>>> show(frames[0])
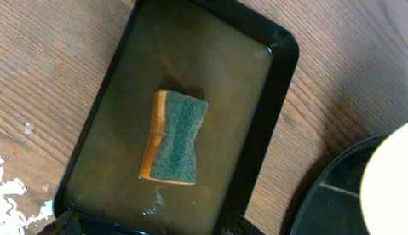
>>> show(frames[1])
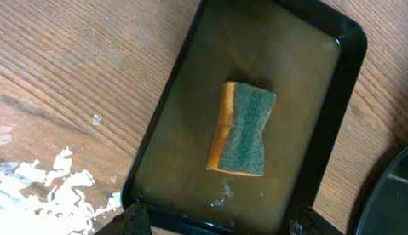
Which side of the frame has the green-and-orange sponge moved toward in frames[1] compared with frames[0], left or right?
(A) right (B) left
A
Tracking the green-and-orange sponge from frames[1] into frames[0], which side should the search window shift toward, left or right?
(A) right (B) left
B
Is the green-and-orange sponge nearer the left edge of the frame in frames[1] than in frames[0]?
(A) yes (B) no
B
